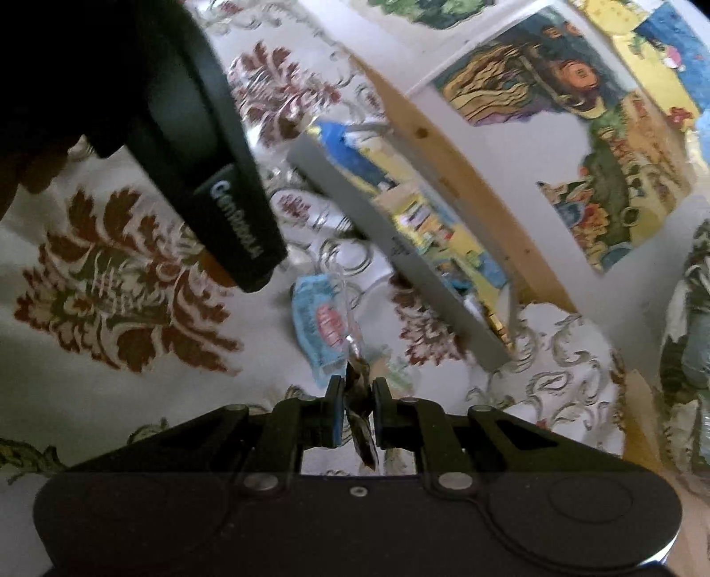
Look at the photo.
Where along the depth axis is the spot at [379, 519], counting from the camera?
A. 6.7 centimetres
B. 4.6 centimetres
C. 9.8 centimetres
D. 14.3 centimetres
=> B.
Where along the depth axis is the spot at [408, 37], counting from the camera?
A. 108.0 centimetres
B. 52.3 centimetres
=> B.
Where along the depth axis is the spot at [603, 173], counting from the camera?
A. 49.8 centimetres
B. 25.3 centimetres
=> A.
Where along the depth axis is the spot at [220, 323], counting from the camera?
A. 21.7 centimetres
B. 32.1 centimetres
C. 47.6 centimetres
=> A.
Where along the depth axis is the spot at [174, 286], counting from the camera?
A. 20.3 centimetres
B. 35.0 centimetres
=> A.
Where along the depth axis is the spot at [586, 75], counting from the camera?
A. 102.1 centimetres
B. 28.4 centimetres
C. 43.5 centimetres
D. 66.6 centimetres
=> C.
